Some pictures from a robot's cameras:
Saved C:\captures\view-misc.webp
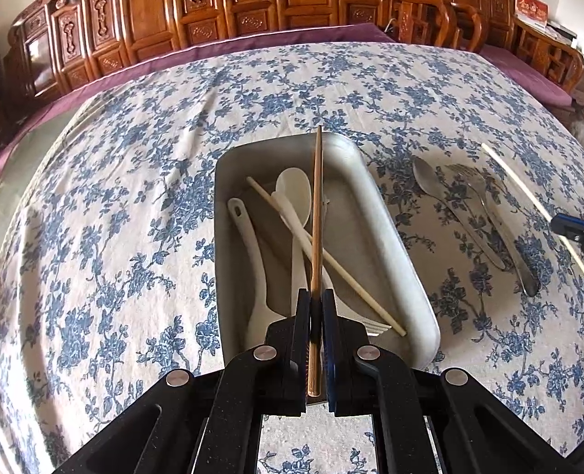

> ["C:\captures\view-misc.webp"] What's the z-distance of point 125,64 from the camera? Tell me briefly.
I'd estimate 96.8 centimeters.
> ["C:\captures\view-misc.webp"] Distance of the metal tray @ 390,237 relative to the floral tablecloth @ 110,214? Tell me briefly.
The distance is about 30.0 centimeters.
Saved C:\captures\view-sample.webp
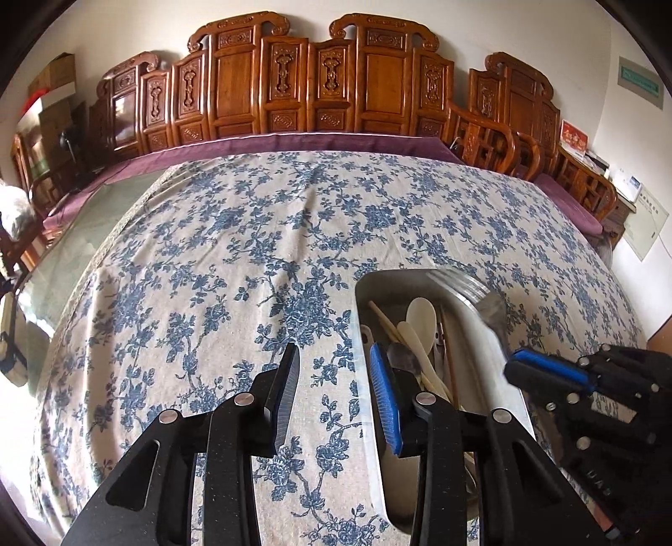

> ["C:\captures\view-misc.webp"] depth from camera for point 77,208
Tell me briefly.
29.8 centimeters.
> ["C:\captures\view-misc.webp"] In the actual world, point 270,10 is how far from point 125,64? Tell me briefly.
They're about 70.7 centimeters apart.
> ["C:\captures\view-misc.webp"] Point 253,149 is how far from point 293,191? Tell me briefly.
5.3 centimeters or so.
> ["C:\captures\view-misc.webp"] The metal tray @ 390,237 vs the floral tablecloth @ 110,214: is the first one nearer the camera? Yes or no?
Yes
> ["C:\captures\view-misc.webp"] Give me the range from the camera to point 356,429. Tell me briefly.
Estimated at 15.5 centimeters.
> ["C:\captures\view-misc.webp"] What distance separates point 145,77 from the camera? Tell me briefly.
It's about 51.6 centimeters away.
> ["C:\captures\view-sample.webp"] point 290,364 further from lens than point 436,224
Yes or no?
No
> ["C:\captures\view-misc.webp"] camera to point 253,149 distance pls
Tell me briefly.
Somewhere near 24.5 centimeters.
